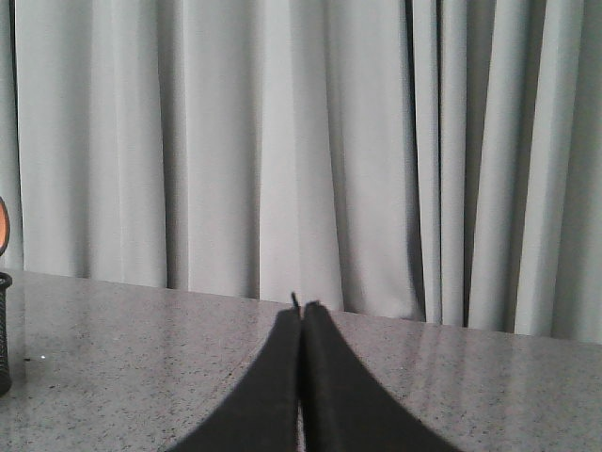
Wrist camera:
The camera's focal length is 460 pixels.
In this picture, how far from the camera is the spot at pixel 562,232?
60.9 centimeters
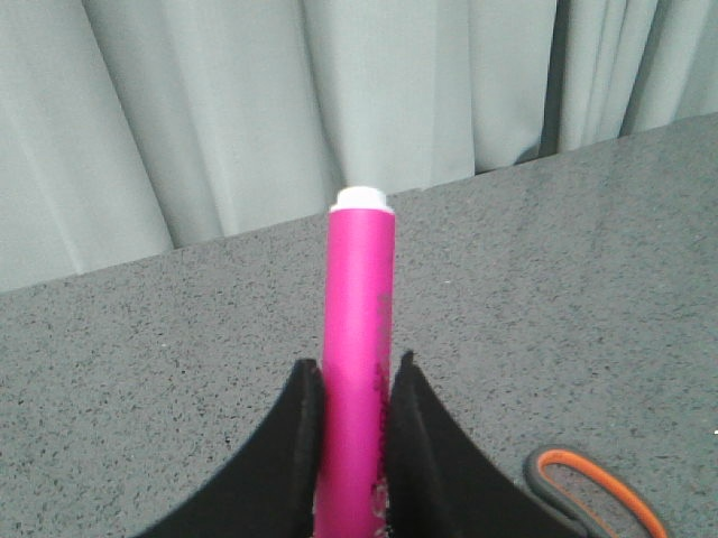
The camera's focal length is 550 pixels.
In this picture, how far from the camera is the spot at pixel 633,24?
53.0 centimeters
